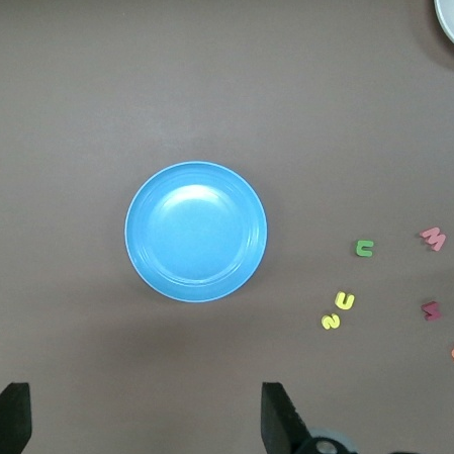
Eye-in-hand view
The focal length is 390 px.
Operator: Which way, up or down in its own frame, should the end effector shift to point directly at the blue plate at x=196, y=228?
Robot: up
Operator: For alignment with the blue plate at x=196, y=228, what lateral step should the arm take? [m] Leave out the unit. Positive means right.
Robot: 0.045
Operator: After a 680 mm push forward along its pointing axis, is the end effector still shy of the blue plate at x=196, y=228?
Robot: No.
